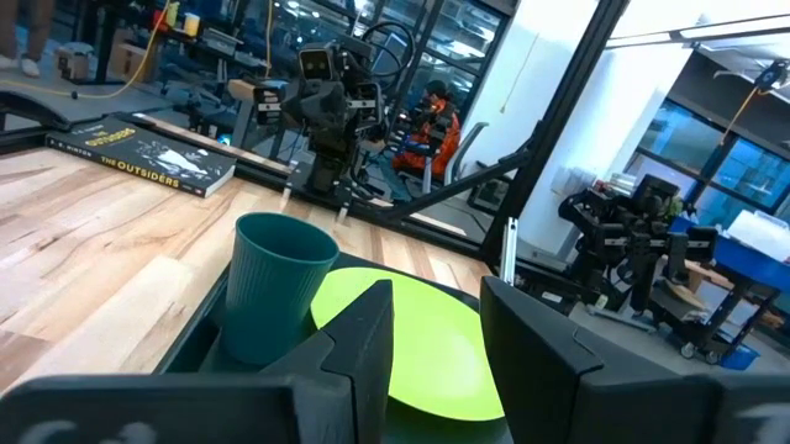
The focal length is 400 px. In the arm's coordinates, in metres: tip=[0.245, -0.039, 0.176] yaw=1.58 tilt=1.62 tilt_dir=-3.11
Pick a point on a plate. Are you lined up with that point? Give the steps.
Plate: at (442, 380)
Going straight down, the gripper lands: below the image
Gap right in the image ≈ 0.112 m
Gap up in the image ≈ 0.237 m
Image right, in the arm's axes = (cos(yaw), sin(yaw)) = (cos(1.58), sin(1.58)) = (-0.009, 1.000)
Image up, in the arm's axes = (-sin(yaw), cos(yaw)) = (-1.000, -0.009)
Move = gap right · image right + gap up · image up = 0.112 · (-0.009, 1.000) + 0.237 · (-1.000, -0.009) = (-0.238, 0.110) m
Goal = tip + move = (0.245, -0.039) + (-0.238, 0.110) = (0.007, 0.071) m
Length of the move = √((-0.238)² + 0.110²) = 0.262 m
Lined up (within 0.02 m)? 0.262 ≥ 0.02, so no
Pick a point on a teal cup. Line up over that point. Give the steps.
Teal cup: at (291, 244)
Going straight down, the gripper lands: below the image
Gap right in the image ≈ -0.070 m
Gap up in the image ≈ 0.227 m
Image right, in the arm's axes = (cos(yaw), sin(yaw)) = (cos(1.58), sin(1.58)) = (-0.009, 1.000)
Image up, in the arm's axes = (-sin(yaw), cos(yaw)) = (-1.000, -0.009)
Move = gap right · image right + gap up · image up = -0.070 · (-0.009, 1.000) + 0.227 · (-1.000, -0.009) = (-0.226, -0.072) m
Goal = tip + move = (0.245, -0.039) + (-0.226, -0.072) = (0.019, -0.111) m
Length of the move = √((-0.226)² + (-0.072)²) = 0.237 m
Lined up before moving (within 0.02 m)? 0.237 ≥ 0.02, so no
